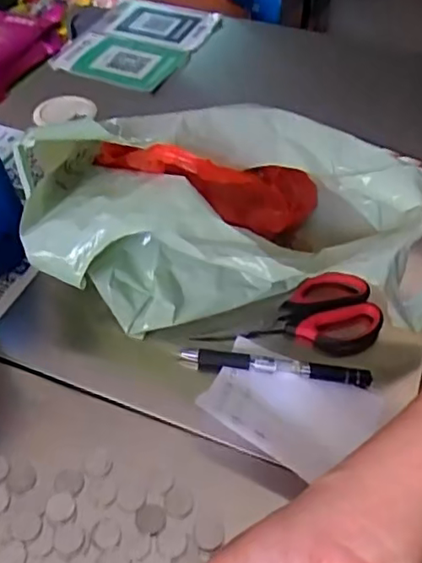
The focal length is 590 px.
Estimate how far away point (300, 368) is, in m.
0.42
